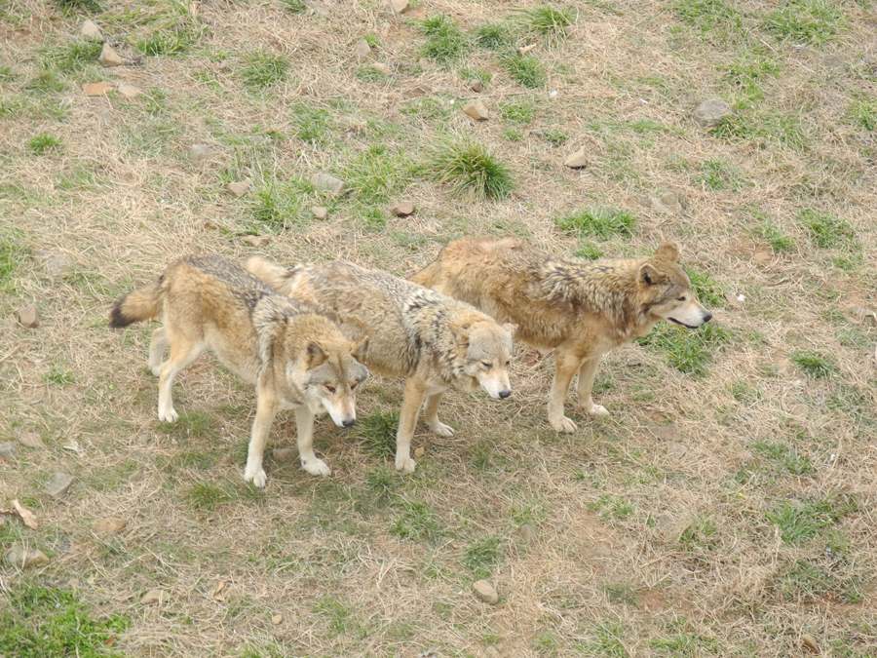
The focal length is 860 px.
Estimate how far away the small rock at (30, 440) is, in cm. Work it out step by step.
Edge pixels: (18, 438), (44, 443)
Actual size ≈ 23.8 cm
Size in the image = √((44 - 18)² + (443 - 438)²) = 26 px
Depth = focal length × actual size / size in the image = 860 × 23.8 / 26 = 787.2 cm
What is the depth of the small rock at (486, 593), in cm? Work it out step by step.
Edge pixels: (477, 580), (495, 604)
Actual size ≈ 24.5 cm
Size in the image = √((495 - 477)² + (604 - 580)²) = 30 px
Depth = focal length × actual size / size in the image = 860 × 24.5 / 30 = 702.3 cm
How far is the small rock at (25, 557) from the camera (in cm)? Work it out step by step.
Edge pixels: (7, 550), (48, 563)
Actual size ≈ 33.8 cm
Size in the image = √((48 - 7)² + (563 - 550)²) = 43 px
Depth = focal length × actual size / size in the image = 860 × 33.8 / 43 = 676.0 cm
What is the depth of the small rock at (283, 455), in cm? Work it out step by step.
Edge pixels: (272, 456), (298, 453)
Actual size ≈ 24.9 cm
Size in the image = √((298 - 272)² + (456 - 453)²) = 26 px
Depth = focal length × actual size / size in the image = 860 × 24.9 / 26 = 823.6 cm
